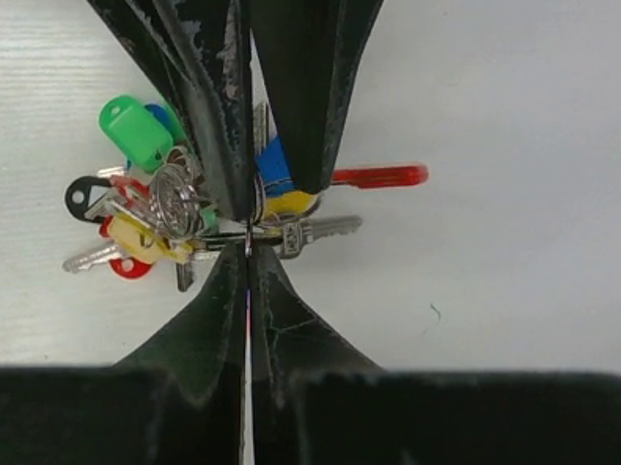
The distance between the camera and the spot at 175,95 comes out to 132 mm.
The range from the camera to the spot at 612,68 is 357 mm.
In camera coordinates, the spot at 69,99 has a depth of 283 mm.
